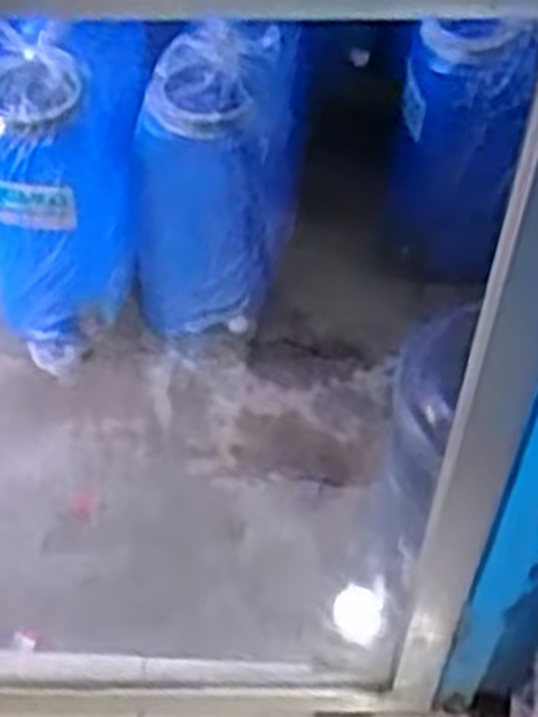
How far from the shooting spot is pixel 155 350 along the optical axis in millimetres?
1657

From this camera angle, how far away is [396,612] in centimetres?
136.4

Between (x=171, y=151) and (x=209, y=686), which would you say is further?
(x=171, y=151)

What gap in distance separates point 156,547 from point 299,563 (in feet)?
0.582

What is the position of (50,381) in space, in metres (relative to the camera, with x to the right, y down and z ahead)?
(-0.296, 0.031, 1.641)

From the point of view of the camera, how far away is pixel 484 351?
1.091 metres

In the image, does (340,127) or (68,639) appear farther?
(340,127)

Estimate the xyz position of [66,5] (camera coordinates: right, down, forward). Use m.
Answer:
(-0.102, -0.177, 0.606)

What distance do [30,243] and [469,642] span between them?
0.715 meters

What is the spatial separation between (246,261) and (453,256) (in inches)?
10.92

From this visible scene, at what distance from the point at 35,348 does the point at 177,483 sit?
10.87 inches

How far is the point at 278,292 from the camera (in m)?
1.619

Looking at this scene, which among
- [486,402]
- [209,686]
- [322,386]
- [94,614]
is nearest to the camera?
[486,402]

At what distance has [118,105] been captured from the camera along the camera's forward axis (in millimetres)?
1456

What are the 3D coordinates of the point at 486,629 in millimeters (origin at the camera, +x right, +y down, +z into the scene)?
(202, 253, 1169)

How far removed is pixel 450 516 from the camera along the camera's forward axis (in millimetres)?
1203

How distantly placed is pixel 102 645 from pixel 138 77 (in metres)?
0.653

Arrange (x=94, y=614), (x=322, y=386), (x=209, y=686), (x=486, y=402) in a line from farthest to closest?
(x=322, y=386), (x=94, y=614), (x=209, y=686), (x=486, y=402)

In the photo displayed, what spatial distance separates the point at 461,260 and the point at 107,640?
65.3 centimetres

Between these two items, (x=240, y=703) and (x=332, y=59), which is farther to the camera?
(x=332, y=59)

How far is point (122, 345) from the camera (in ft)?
5.443

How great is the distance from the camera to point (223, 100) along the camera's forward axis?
1.369 m

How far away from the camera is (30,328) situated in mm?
1611
